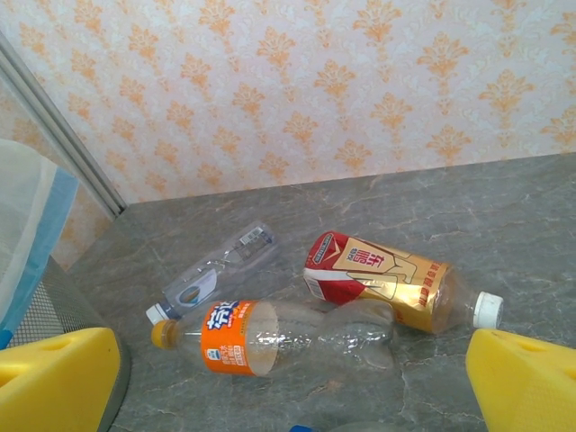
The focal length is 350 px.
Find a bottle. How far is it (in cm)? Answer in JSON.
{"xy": [258, 337], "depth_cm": 31.1}
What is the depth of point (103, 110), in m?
0.664
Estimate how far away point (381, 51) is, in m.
0.459
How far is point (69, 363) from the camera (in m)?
0.075
